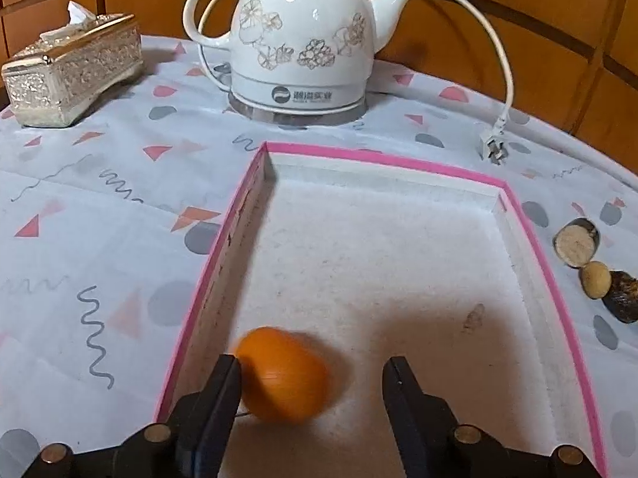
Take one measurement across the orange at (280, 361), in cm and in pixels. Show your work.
True size ≈ 3.7 cm
Edges: (275, 328), (291, 423)
Size in pixels = √((291 − 275)² + (423 − 328)²) = 96 px
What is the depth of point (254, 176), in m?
0.23
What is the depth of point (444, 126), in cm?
37.1
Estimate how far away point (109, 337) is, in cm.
16.6
